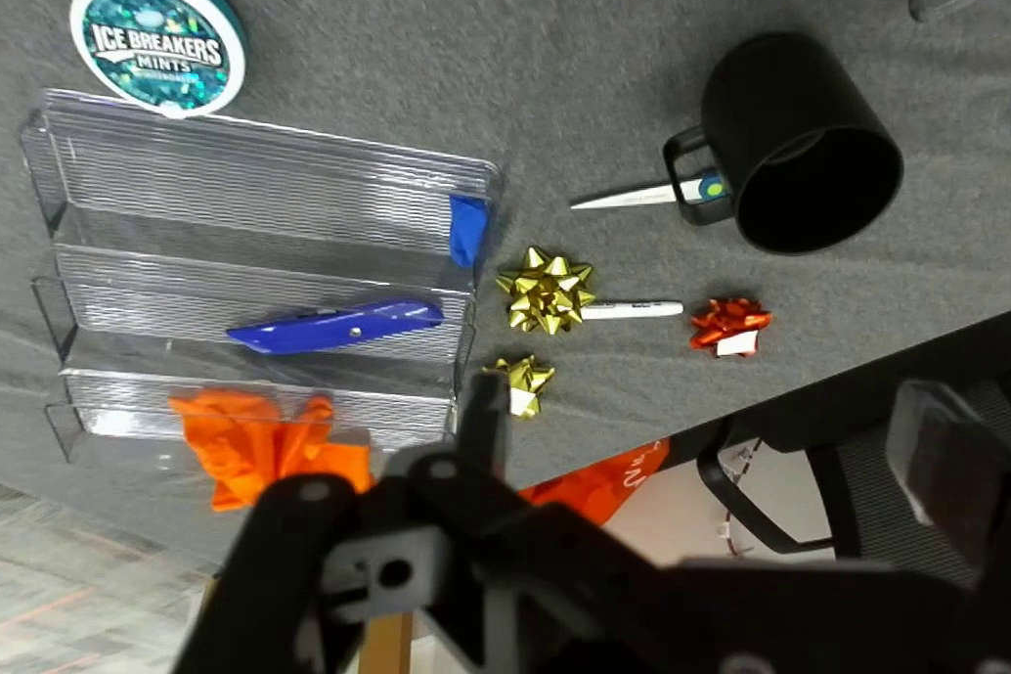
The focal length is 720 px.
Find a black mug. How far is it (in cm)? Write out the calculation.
Pixel: (793, 134)
Endpoints: (684, 216), (860, 96)
Apparent size = sqrt((860 - 684)^2 + (216 - 96)^2) = 213 px
True size ≈ 10.3 cm
Distance from the camera = focal length * true size / apparent size = 720 * 10.3 / 213 = 34.8 cm
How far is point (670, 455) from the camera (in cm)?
184.1
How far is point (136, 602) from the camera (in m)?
2.380
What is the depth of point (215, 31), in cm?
35.6
